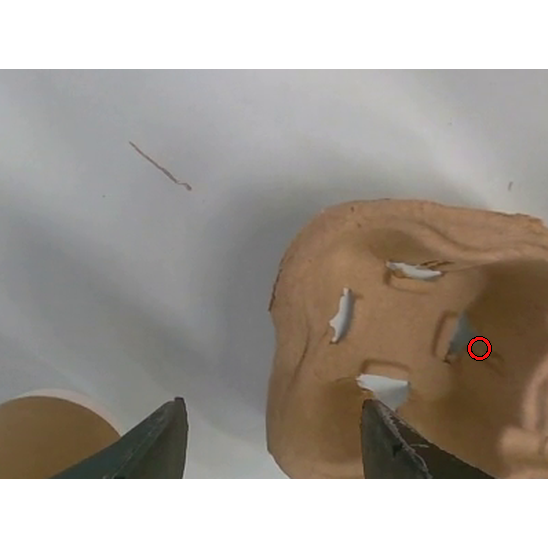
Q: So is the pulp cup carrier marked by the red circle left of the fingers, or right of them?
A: Right.
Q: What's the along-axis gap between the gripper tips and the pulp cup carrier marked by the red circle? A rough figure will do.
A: 5 centimetres.
